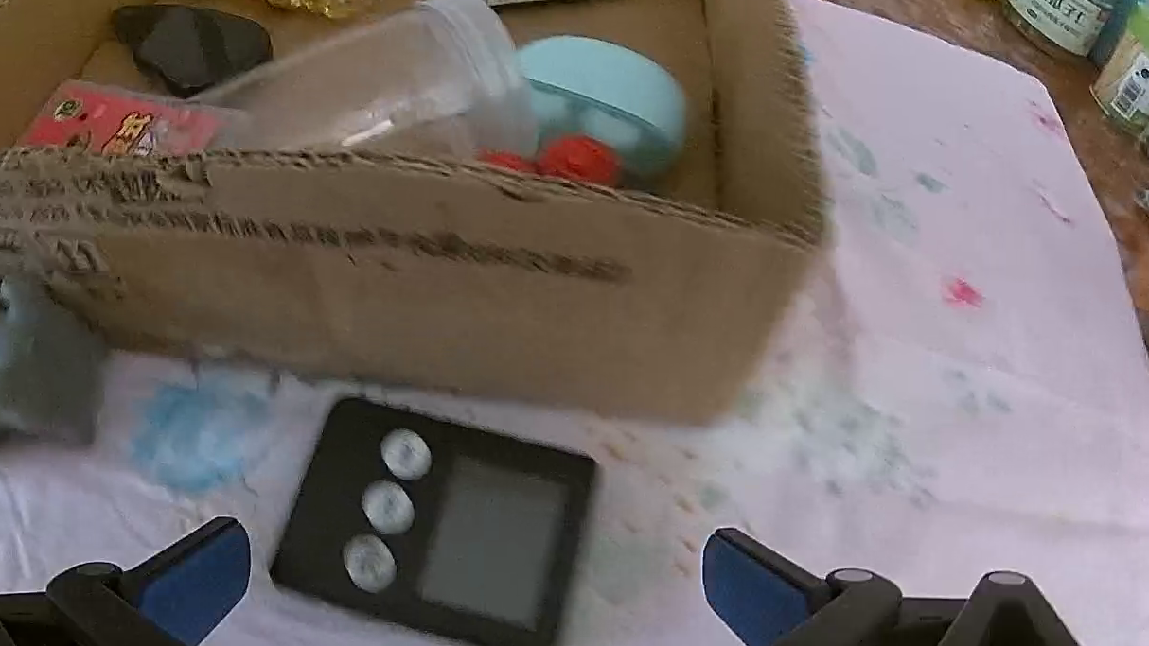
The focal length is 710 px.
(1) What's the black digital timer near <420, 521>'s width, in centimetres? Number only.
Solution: 6.6
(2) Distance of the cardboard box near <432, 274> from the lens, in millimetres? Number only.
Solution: 134
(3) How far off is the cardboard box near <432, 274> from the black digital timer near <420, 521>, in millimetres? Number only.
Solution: 58
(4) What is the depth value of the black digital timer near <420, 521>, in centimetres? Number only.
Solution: 15.7
